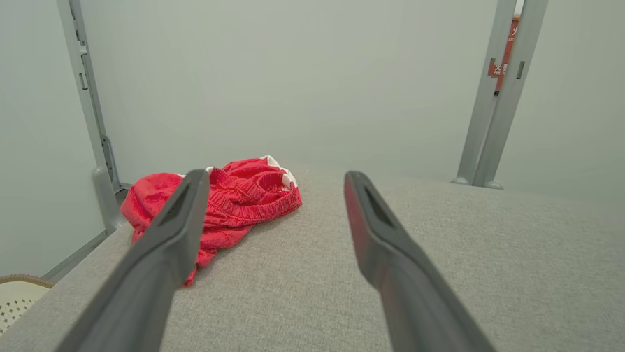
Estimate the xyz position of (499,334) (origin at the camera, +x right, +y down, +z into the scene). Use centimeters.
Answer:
(14.3, 12.3, 28.4)

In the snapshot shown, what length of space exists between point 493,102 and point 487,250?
0.474 metres

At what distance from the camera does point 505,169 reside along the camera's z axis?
79.8 cm

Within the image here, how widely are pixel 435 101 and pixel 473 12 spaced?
0.586 ft

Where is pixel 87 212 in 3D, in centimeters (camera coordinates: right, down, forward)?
(-55.0, 9.0, 76.6)

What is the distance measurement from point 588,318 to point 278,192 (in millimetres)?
301

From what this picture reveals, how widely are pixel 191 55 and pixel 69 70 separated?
0.284 m

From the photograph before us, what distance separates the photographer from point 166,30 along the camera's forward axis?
31.54 inches

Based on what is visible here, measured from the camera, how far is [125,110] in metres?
0.935

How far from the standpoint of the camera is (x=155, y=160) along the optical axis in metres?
0.996

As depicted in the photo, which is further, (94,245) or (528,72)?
(94,245)

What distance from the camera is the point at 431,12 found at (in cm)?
68.6

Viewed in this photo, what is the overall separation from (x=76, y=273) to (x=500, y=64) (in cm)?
79.1

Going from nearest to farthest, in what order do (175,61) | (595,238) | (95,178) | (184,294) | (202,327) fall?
(202,327) < (184,294) < (595,238) < (95,178) < (175,61)

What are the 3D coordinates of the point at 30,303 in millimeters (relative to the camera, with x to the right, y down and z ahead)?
(-567, 260, 612)

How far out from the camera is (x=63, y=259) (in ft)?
2.369

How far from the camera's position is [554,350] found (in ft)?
0.903

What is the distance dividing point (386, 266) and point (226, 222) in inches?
11.23

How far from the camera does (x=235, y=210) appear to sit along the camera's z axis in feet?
1.181

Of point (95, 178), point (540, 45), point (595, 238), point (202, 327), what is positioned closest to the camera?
point (202, 327)

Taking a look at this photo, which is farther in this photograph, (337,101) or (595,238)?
(337,101)

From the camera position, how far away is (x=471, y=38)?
694mm
